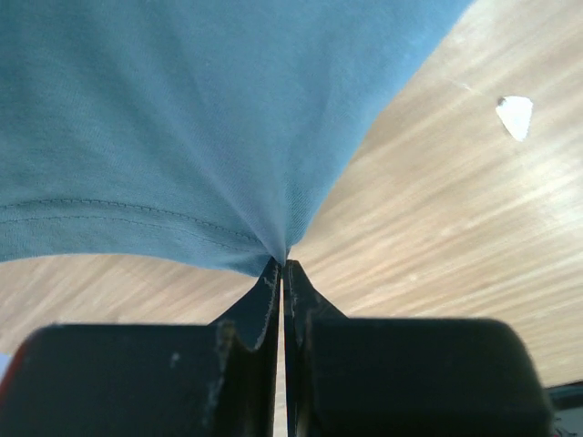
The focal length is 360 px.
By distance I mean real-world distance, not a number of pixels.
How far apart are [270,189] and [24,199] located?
10.5cm

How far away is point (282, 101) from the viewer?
0.113 m

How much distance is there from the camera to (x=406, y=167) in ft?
0.420

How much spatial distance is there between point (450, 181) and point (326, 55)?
65mm

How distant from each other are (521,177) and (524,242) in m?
0.037

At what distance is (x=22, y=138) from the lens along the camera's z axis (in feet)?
0.415

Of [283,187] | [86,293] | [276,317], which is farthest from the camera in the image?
[86,293]

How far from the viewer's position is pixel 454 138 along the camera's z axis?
119 millimetres

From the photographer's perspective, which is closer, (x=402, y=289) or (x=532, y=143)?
(x=532, y=143)

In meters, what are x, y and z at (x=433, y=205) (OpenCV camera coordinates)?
(0.055, -0.006, 0.139)

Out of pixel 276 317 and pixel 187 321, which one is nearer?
pixel 276 317

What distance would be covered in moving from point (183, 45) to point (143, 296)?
0.464 ft

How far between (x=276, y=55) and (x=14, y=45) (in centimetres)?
7.8

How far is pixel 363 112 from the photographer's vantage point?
11.2cm

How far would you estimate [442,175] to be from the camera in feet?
0.424

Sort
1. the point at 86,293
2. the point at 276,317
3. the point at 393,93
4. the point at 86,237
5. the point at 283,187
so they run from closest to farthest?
the point at 276,317, the point at 393,93, the point at 283,187, the point at 86,237, the point at 86,293

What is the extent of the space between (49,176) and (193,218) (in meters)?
0.057

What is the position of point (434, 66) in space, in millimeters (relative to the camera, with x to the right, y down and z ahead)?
(41, -45, 103)

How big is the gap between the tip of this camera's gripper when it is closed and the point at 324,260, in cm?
2.5

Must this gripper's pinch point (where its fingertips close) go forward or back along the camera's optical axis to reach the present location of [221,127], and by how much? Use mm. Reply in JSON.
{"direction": "back", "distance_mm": 30}

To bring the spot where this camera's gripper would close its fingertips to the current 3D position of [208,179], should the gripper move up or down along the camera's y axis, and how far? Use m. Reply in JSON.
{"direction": "up", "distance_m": 0.034}

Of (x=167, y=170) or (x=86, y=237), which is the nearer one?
(x=167, y=170)

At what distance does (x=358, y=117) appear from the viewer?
0.113 metres

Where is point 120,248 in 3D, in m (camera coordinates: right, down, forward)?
(-0.079, 0.013, 0.163)

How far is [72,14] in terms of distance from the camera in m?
0.098

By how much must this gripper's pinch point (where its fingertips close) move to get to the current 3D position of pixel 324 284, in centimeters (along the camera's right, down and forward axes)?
(2.0, 1.4, 3.0)

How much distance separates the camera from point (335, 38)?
0.325 feet
